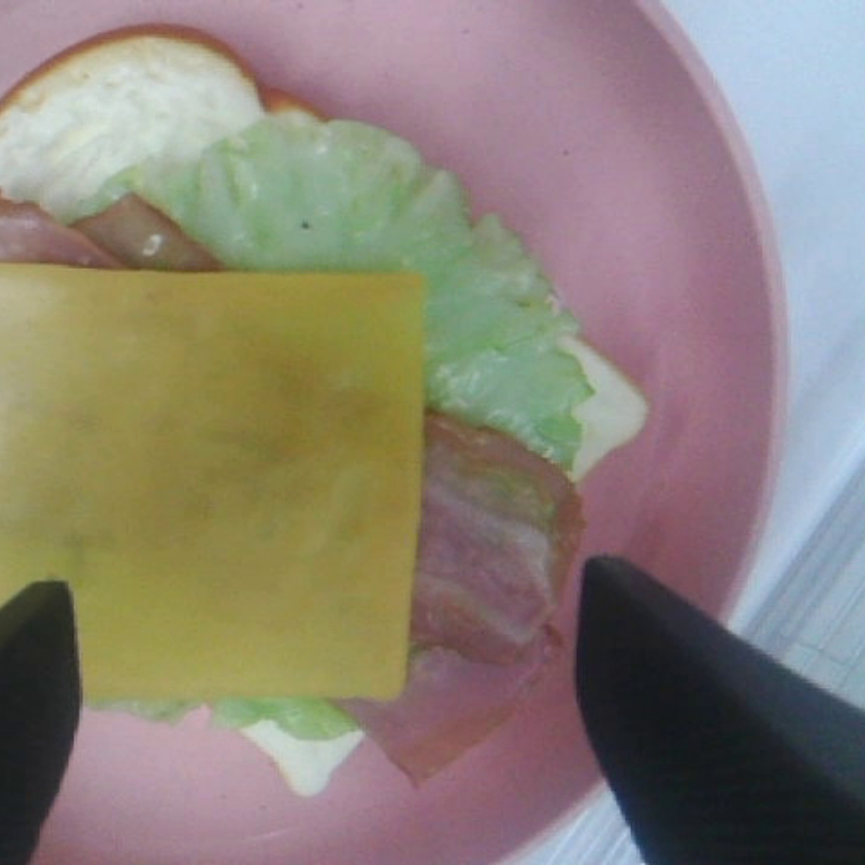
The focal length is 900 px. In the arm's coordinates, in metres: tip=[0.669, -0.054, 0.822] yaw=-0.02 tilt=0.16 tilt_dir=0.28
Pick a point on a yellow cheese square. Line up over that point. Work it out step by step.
Yellow cheese square: pixel (188, 446)
Spot straight below the gripper: (276, 512)
Error right in the picture: about -0.014 m
Error up in the picture: about 0.014 m
Picture right, in the arm's axes = (cos(yaw), sin(yaw)) = (cos(-0.02), sin(-0.02)) = (1.000, -0.020)
Picture up, in the arm's axes = (-sin(yaw), cos(yaw)) = (0.020, 1.000)
Move = error right * picture right + error up * picture up = -0.014 * (1.000, -0.020) + 0.014 * (0.020, 1.000) = (-0.014, 0.014) m
New position = tip + move = (0.669, -0.054) + (-0.014, 0.014) = (0.655, -0.040) m
Distance to move = sqrt((-0.014)^2 + 0.014^2) = 0.01980 m
Lined up to begin with (within 0.02 m)? 0.01980 < 0.02, so yes
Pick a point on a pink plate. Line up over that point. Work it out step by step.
Pink plate: pixel (584, 125)
Spot straight below the gripper: (276, 512)
Error right in the picture: about 0.068 m
Error up in the picture: about 0.063 m
Picture right, in the arm's axes = (cos(yaw), sin(yaw)) = (cos(-0.02), sin(-0.02)) = (1.000, -0.020)
Picture up, in the arm's axes = (-sin(yaw), cos(yaw)) = (0.020, 1.000)
Move = error right * picture right + error up * picture up = 0.068 * (1.000, -0.020) + 0.063 * (0.020, 1.000) = (0.069, 0.062) m
New position = tip + move = (0.669, -0.054) + (0.069, 0.062) = (0.738, 0.008) m
Distance to move = sqrt(0.069^2 + 0.062^2) = 0.093 m
Lined up to begin with (within 0.02 m)? 0.093 >= 0.02, so no
